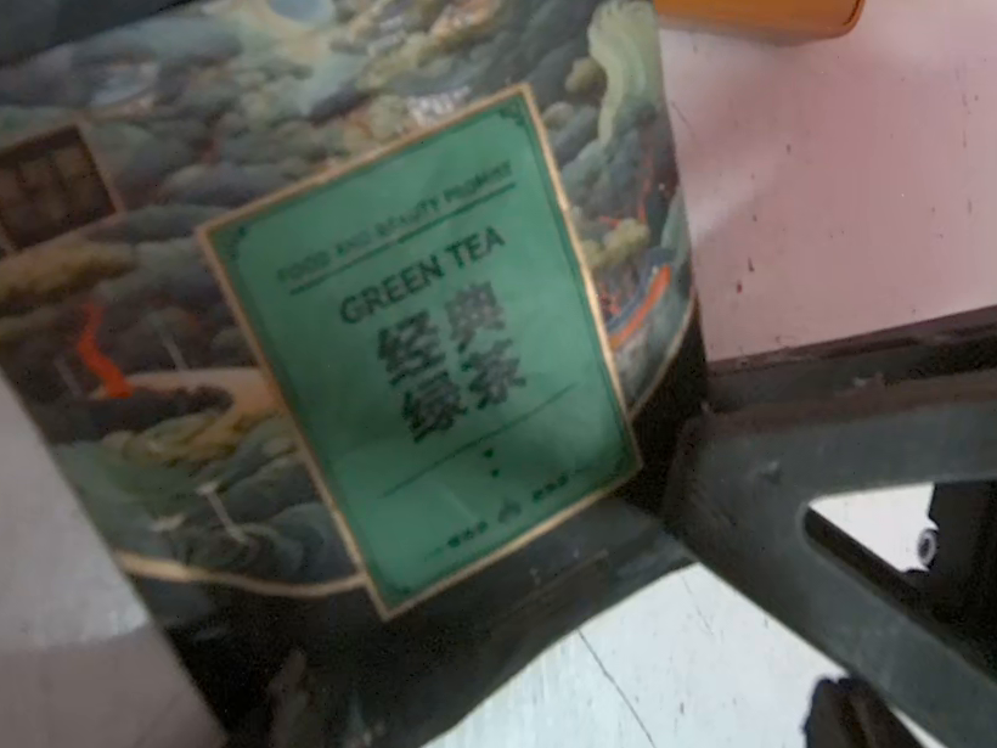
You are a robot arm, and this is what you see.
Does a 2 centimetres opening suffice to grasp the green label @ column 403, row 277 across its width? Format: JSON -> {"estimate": false}
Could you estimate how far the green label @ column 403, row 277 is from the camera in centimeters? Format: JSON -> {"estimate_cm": 8.9}
